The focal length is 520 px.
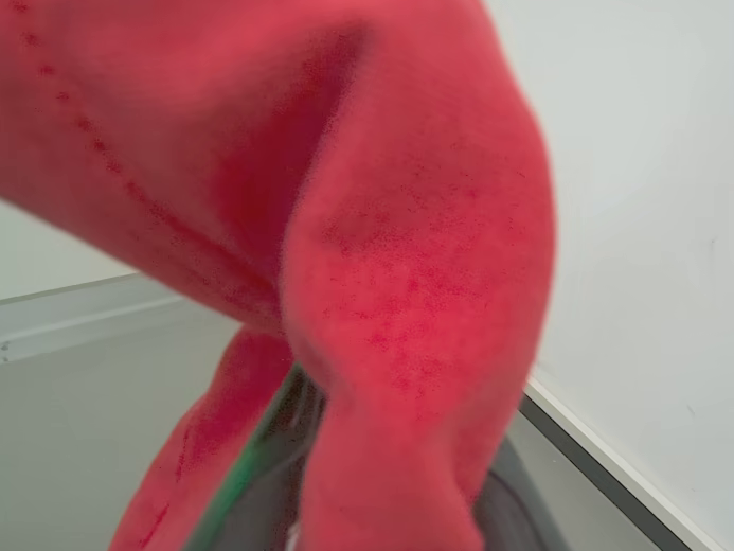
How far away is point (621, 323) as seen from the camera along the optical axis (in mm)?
513

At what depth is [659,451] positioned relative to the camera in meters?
0.489

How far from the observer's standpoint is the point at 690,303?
1.511 ft

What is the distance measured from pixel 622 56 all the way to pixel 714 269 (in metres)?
0.217

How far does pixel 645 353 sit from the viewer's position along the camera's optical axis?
0.496 metres

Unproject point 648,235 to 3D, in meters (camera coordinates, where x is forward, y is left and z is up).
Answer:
(0.487, -0.268, 0.039)

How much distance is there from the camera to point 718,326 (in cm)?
44.1

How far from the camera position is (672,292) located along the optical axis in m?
0.473

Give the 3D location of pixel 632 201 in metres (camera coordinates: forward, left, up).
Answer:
(0.497, -0.256, 0.072)

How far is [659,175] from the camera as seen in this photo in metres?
0.476

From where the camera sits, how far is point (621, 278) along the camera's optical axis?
0.512 metres

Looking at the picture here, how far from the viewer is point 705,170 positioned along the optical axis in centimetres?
44.2

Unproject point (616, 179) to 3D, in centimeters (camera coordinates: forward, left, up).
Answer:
(50.9, -24.5, 9.5)

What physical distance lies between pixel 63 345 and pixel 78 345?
1.7 cm
